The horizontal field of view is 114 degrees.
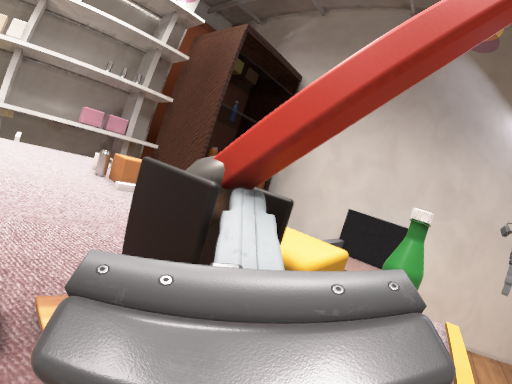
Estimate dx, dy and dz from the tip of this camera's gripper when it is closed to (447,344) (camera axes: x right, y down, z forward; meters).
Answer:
(0.413, 0.317, 0.205)

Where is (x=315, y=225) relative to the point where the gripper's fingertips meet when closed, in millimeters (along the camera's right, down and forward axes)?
(658, 360, 2580)

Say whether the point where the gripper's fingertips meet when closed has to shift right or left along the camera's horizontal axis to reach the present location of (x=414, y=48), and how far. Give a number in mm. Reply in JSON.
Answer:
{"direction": "right", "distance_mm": 83}

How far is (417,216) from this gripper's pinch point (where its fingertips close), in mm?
297

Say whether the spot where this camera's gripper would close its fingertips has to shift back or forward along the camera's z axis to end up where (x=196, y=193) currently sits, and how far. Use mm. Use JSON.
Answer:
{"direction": "back", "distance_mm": 39}

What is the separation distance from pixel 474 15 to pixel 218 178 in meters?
0.177

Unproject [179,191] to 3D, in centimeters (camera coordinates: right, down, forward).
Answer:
(-4.1, 0.0, 13.4)

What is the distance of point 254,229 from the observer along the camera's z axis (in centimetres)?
11.9

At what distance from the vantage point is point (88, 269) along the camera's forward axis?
64 mm

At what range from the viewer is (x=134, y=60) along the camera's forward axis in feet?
8.169

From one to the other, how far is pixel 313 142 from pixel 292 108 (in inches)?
0.88

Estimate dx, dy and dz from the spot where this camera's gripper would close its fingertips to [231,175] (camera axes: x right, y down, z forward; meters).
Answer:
(-0.009, -0.017, -0.011)

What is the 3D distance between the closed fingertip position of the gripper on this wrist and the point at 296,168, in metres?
2.867

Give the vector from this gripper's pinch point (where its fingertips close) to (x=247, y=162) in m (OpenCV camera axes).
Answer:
(0.001, -0.024, -0.018)

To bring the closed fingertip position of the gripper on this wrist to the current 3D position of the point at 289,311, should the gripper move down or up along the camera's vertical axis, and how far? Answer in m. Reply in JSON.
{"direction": "down", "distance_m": 0.024}

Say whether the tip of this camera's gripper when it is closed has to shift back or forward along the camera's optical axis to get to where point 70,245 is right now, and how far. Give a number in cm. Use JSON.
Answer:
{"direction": "forward", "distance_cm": 21.2}

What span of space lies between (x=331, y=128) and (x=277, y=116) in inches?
1.20

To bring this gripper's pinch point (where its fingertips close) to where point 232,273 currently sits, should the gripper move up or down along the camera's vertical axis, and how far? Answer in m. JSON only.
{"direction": "down", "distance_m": 0.017}

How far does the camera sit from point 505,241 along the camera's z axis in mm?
1529

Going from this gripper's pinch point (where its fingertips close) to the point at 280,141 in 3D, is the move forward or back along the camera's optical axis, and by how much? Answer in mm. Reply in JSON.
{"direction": "back", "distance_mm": 29}
